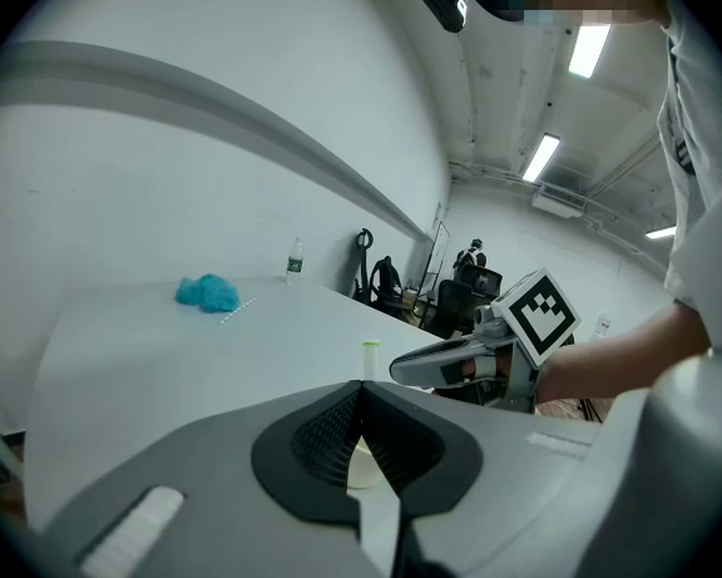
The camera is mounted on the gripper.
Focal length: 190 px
Between the point at <337, 216> and the point at <508, 227>, the more distant from the lens is the point at <508, 227>.
In this photo, of the point at <514, 344> and the point at <414, 270>, the more distant one is the point at <414, 270>.
In camera coordinates, the point at <268, 246> has a depth of 0.97 metres.
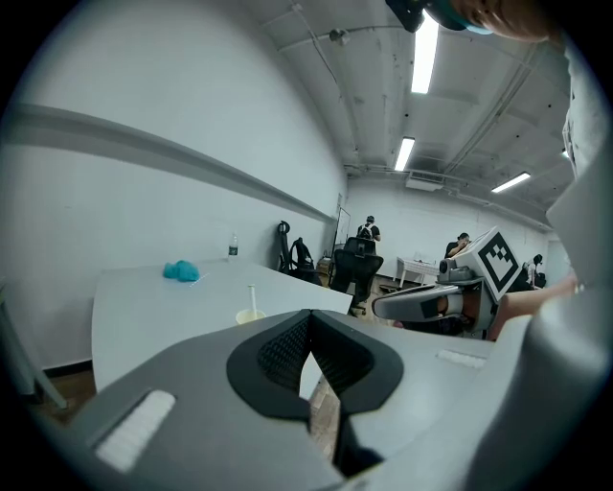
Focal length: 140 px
Between the point at <371, 210> and the point at <236, 299>, the more distant from the lens is the point at <371, 210>.
In this photo, of the point at <387, 196> and the point at <293, 229>, the more distant one is the point at <387, 196>.
In camera coordinates, the point at <285, 224> has a depth of 1.83 metres.
